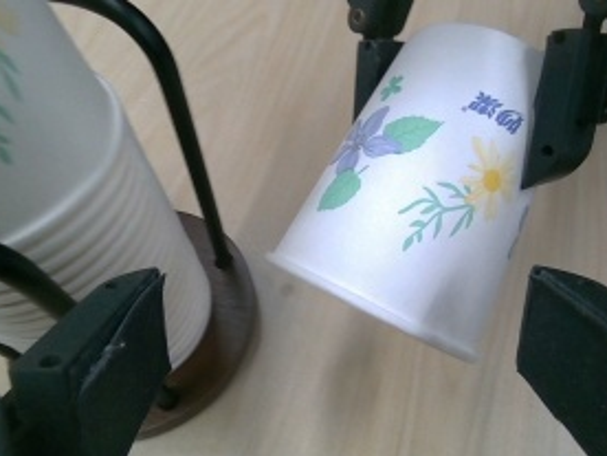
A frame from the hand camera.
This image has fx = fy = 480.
A grasp on the white paper cup seen at (399, 239) requires a jaw opening of about 5.3 centimeters.
The longest side of the white paper cup seen at (399, 239) is approximately 8.2 centimeters.
In camera coordinates, the white paper cup seen at (399, 239) has a depth of 11.7 centimeters.
